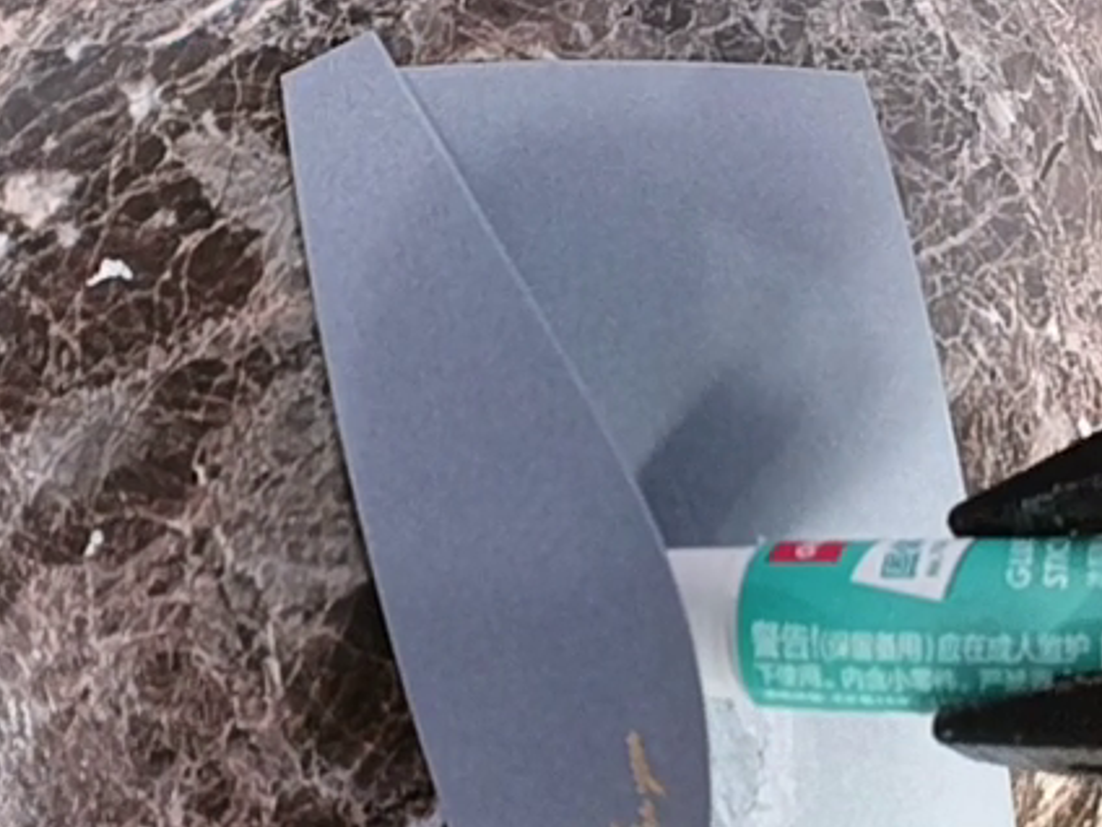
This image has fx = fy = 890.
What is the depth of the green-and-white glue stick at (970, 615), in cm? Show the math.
True size ~ 1.9 cm
Endpoints: (968, 541), (973, 700)
Size in pixels = sqrt((973 - 968)**2 + (700 - 541)**2) = 159 px
Distance = focal length * true size / size in pixels = 890 * 1.9 / 159 = 10.6 cm
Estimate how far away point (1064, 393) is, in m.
0.189
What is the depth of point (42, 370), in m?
0.095
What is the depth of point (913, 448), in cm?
16.4
